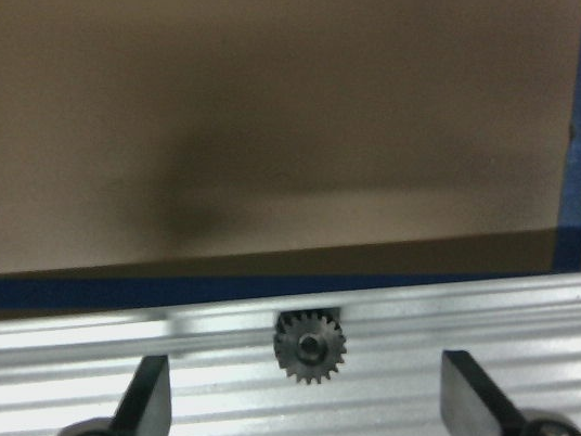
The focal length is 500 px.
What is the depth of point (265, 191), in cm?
15.3
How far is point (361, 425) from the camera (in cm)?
16.8
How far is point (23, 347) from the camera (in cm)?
15.6
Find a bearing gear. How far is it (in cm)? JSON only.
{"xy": [308, 341], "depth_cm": 15.1}
